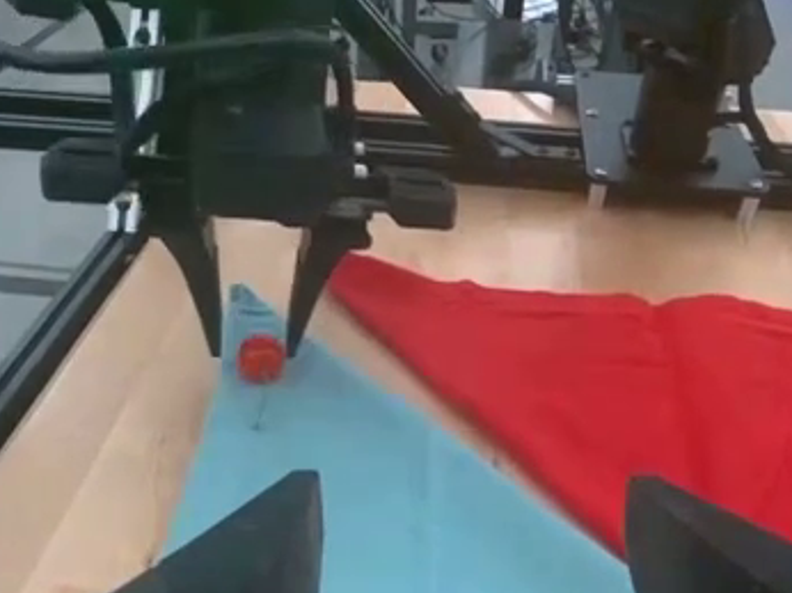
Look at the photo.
<question>Find the left/right offset of the cherry near <262, 353> relative to the tips of the gripper.</question>
<answer>I'd say 8.1 cm left.</answer>
<question>Along the viewing direction, how far away is the cherry near <262, 353>?</question>
<answer>Roughly 37.4 cm from the viewpoint.</answer>
